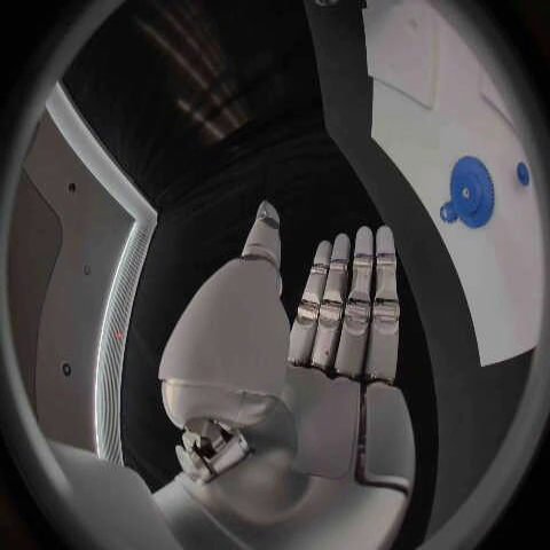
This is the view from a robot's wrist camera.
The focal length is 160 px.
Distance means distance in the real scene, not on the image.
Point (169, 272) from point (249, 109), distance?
107 cm.
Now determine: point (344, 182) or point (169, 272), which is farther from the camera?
Point (169, 272).
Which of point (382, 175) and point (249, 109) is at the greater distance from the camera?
Point (249, 109).
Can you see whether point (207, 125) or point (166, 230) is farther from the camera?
Point (166, 230).
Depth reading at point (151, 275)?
106 cm.
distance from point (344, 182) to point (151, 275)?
150 cm.
